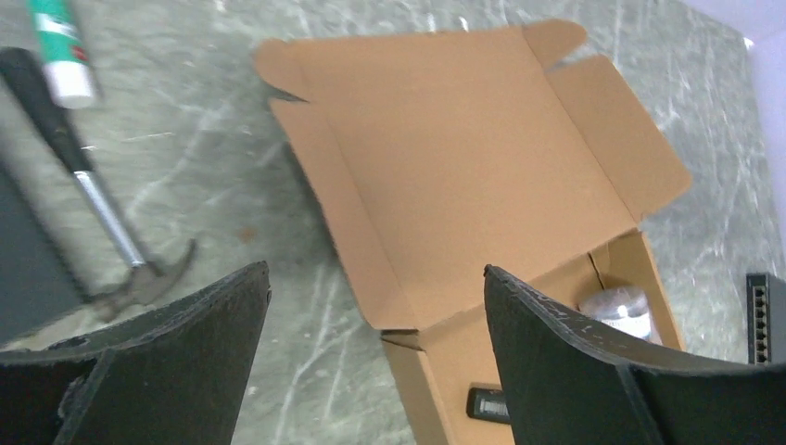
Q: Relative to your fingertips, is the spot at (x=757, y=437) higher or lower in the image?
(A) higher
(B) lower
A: B
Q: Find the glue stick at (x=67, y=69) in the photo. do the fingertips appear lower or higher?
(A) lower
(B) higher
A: A
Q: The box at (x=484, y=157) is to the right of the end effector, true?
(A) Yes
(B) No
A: A
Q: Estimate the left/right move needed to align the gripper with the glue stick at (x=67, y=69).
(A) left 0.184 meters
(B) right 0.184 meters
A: A
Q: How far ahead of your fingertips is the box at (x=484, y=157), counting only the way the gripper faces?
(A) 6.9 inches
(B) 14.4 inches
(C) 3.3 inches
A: A
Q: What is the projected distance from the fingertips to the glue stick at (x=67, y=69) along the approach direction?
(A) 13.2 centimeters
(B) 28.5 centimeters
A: A
